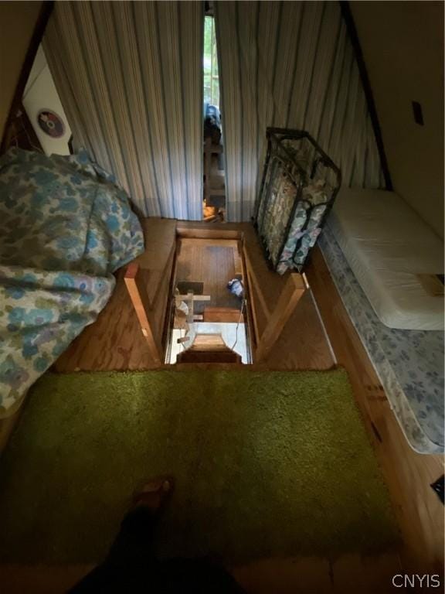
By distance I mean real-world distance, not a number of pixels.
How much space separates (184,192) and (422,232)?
5.71ft

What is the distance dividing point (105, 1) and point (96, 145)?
77 centimetres

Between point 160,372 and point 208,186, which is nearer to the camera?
point 160,372

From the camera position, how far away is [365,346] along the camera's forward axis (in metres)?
1.40

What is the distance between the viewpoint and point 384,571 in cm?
105

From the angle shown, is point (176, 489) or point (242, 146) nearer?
point (176, 489)

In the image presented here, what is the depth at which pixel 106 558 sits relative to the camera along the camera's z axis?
0.95 metres

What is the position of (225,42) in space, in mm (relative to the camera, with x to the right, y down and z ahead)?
(21, -1536, 1655)

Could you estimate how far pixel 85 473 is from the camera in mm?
1182

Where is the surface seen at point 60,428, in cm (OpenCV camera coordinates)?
(-76, 61, 129)

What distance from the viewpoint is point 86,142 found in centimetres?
199

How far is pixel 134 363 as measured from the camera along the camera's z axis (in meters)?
1.54

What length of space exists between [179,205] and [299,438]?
77.8 inches

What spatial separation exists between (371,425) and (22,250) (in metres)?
2.00

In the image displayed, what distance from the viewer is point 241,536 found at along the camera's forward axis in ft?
3.53

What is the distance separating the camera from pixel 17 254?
4.74 ft

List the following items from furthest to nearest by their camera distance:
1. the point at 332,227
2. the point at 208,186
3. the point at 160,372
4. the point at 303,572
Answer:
the point at 208,186, the point at 332,227, the point at 160,372, the point at 303,572

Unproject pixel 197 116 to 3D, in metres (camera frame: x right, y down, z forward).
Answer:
(-0.18, -1.26, 1.91)

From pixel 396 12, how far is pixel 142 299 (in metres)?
1.83

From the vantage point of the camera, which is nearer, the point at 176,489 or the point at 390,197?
the point at 176,489

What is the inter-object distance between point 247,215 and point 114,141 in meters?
1.20

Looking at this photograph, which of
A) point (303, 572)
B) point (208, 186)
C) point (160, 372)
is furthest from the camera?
point (208, 186)

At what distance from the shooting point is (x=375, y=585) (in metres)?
1.02
